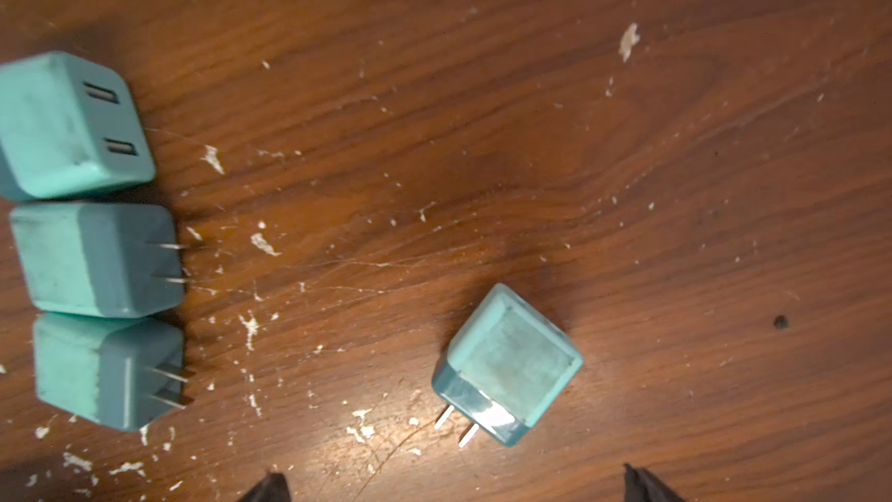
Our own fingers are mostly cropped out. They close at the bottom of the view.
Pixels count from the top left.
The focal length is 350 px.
(1) Is the separation between the teal plug at (45, 109) and the tool tip below 40 cm? Answer in JSON.
Solution: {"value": true}
